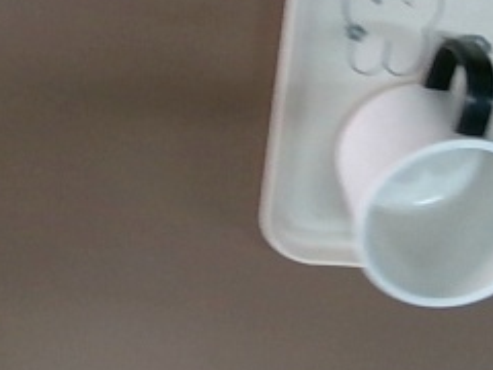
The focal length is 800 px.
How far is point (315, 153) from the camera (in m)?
0.463
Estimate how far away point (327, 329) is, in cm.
52.0
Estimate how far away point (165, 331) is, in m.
0.519
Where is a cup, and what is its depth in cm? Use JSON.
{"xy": [448, 204], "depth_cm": 47.6}
